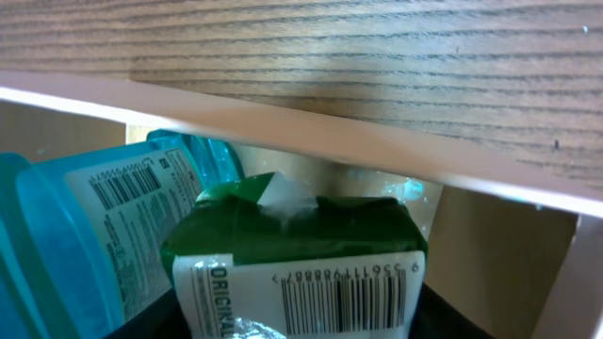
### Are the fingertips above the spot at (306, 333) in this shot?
yes

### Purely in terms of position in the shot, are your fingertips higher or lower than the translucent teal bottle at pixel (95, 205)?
lower

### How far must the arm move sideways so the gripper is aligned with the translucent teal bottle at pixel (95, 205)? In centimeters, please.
left 5.8

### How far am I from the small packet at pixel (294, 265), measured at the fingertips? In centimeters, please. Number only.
3.6

